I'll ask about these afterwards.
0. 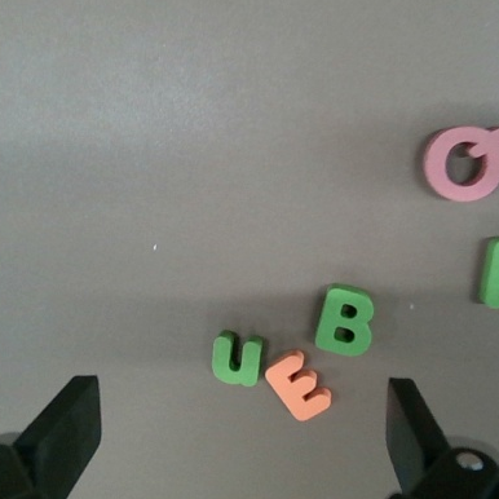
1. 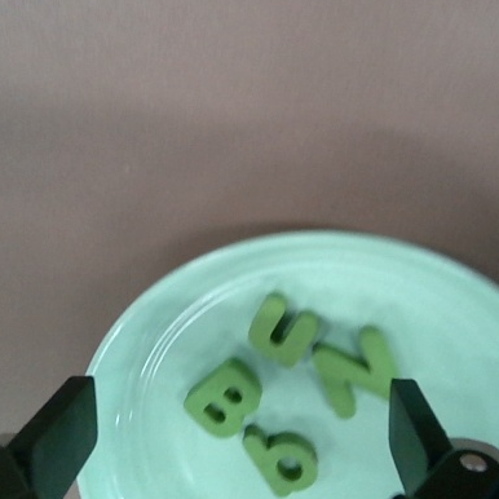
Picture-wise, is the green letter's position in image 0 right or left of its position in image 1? right
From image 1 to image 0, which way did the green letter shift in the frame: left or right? right
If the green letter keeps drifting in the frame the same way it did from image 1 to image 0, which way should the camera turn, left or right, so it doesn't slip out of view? right
